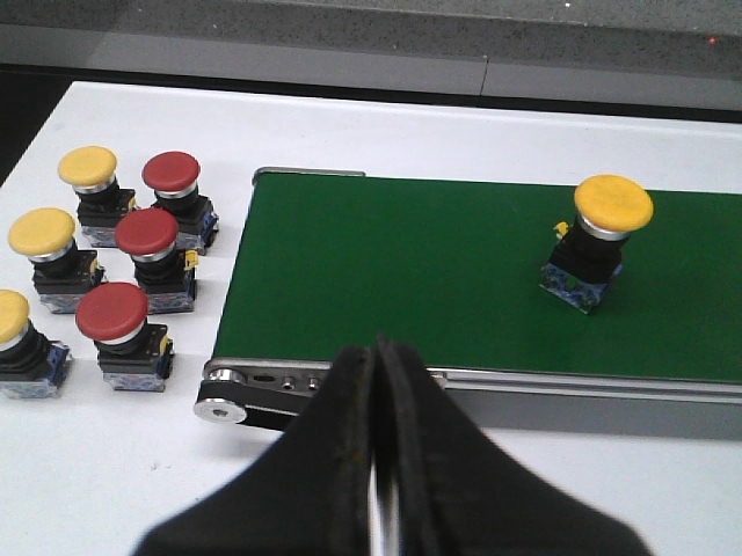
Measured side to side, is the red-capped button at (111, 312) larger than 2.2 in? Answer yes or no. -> no
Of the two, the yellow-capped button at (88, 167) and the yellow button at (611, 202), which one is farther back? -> the yellow-capped button
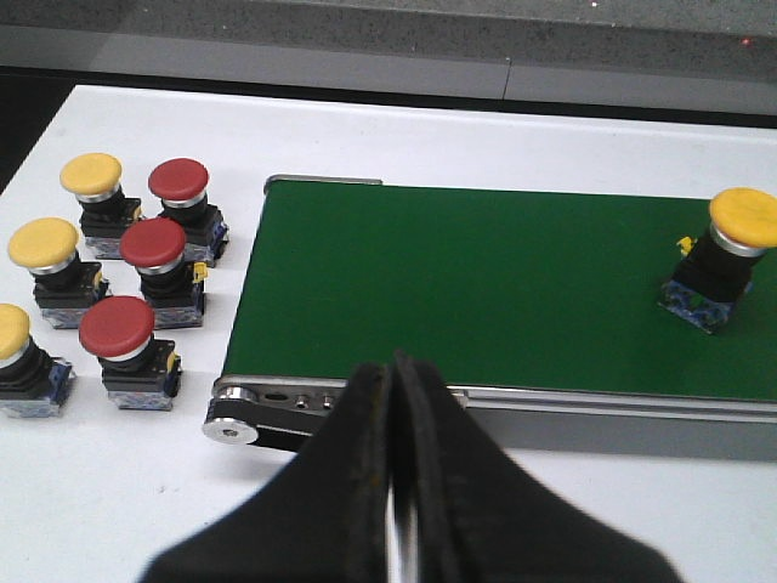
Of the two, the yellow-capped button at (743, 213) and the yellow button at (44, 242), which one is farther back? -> the yellow button
